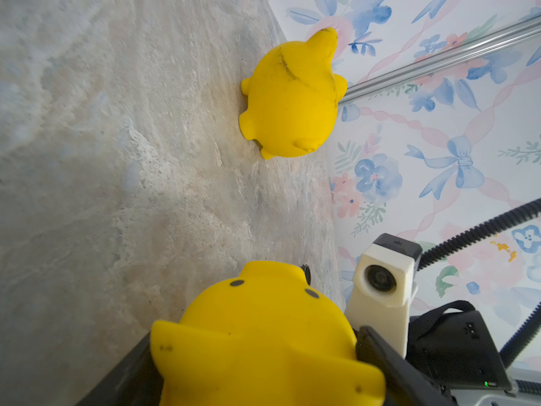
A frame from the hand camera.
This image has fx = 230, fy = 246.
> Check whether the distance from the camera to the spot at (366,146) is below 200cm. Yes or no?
yes
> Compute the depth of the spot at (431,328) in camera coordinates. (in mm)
201
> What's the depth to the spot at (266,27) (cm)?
38.2
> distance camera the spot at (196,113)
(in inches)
7.2
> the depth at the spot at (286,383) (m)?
0.072
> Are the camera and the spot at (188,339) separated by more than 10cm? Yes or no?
no
